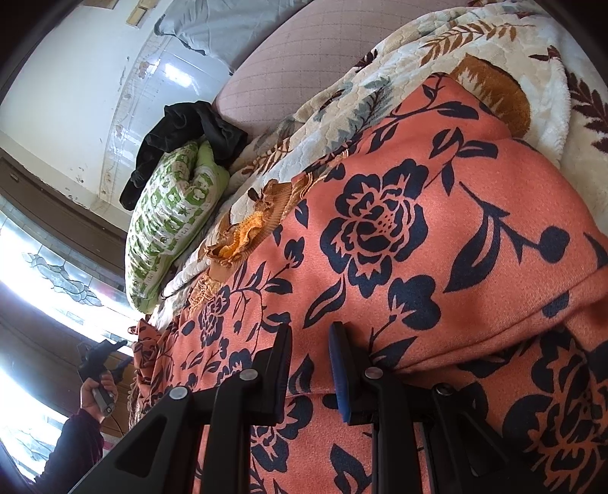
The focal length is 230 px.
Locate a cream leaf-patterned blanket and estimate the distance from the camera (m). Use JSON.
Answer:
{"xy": [380, 76], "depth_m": 0.222}

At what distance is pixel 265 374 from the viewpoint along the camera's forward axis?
0.086m

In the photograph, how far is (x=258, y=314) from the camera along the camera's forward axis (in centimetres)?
16.5

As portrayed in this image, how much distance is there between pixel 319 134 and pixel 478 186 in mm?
222

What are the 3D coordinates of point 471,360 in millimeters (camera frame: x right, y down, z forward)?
(58, 33, 63)

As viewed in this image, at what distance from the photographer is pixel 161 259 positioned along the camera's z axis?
49.0cm

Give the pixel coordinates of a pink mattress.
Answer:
(304, 49)

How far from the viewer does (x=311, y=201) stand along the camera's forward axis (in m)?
0.163

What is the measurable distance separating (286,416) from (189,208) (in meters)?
0.414

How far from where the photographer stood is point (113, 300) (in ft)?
2.706

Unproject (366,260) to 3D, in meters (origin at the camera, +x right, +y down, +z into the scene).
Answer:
(0.028, -0.004, 0.112)

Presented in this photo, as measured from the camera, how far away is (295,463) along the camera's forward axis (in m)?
0.087

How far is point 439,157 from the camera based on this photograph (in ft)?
0.296

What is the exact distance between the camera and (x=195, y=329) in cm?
25.5

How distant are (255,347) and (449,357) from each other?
0.127m

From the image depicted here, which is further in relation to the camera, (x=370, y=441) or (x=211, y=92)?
(x=211, y=92)

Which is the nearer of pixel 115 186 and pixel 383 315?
pixel 383 315

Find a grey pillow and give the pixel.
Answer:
(220, 27)

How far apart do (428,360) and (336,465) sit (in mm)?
61

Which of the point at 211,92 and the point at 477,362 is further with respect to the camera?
the point at 211,92
